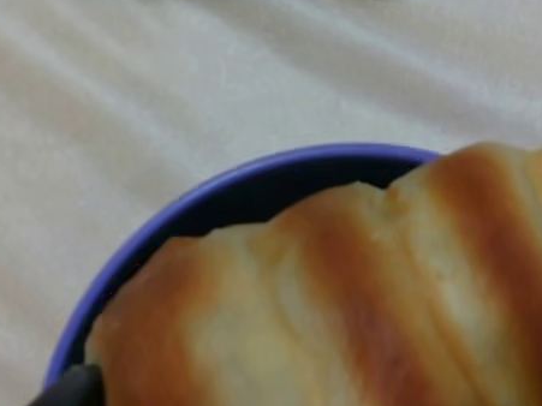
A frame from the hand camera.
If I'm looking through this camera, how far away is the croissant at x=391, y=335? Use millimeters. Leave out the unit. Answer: 91
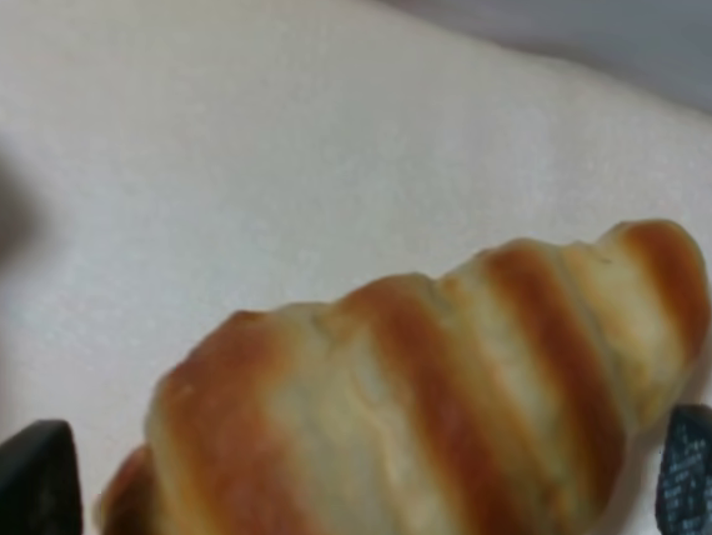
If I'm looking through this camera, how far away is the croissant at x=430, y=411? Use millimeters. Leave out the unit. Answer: 118
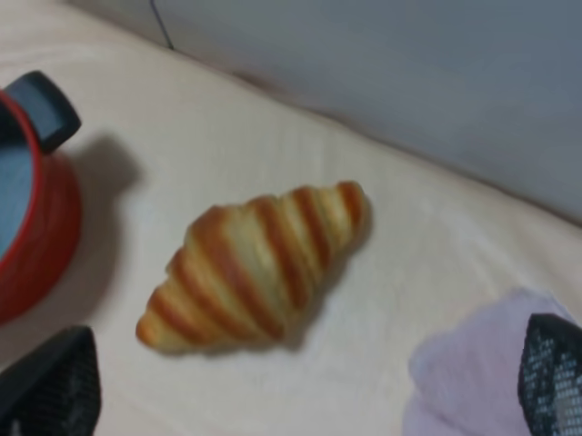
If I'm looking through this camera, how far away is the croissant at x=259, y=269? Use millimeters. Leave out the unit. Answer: 293
